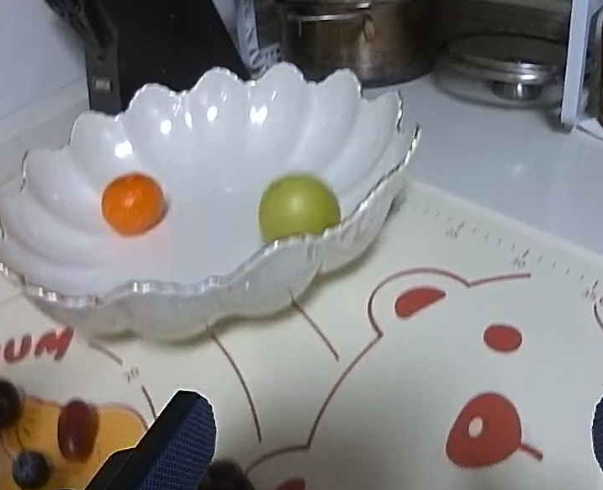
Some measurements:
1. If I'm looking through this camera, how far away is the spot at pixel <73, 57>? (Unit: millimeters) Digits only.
520
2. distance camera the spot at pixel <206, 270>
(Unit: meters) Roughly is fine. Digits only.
0.32
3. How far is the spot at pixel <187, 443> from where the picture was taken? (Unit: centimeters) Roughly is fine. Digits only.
10
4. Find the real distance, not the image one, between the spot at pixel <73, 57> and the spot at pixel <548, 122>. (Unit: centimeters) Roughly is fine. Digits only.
51
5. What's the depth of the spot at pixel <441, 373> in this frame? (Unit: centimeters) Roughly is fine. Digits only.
24
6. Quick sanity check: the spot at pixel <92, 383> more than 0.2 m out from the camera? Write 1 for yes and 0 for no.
1
